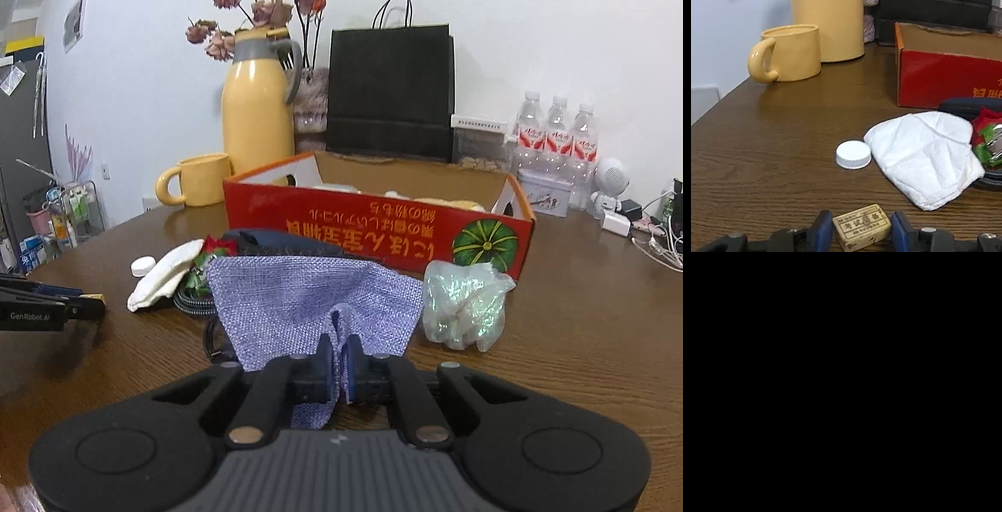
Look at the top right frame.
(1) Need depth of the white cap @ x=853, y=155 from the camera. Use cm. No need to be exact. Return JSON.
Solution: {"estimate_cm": 23}
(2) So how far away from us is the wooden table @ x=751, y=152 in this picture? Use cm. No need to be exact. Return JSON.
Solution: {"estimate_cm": 26}
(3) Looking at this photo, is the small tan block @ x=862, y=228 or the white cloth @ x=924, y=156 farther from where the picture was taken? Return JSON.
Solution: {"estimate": "white cloth"}
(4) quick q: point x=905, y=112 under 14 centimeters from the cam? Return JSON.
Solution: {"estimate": false}
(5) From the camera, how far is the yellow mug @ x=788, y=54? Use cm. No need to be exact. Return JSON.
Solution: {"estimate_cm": 41}
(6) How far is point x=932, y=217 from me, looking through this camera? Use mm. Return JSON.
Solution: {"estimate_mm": 178}
